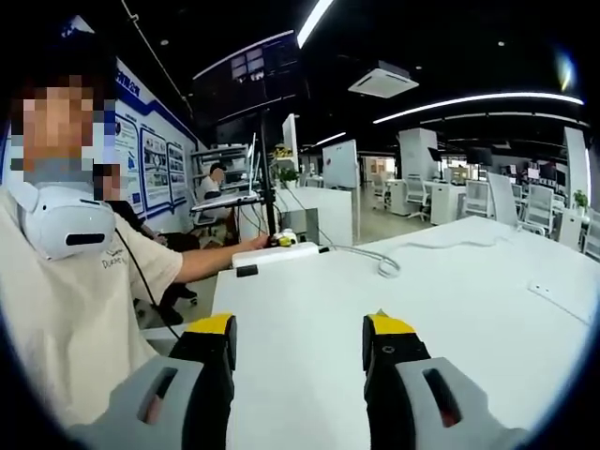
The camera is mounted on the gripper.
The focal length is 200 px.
Work out how far the point at 271,82 is from the camera's viewpoint. -> 2.1 ft
Does the camera see the point at 377,234 at a greater distance than the point at 308,213? True or false? -> true
What depth would a depth sensor at the camera report for the point at 419,234? -> 1.9 ft
Can you estimate how far the point at 419,234 is from the point at 414,107? -> 14.5 ft
Estimate the distance from the camera to the point at 285,211. -> 6.2 ft
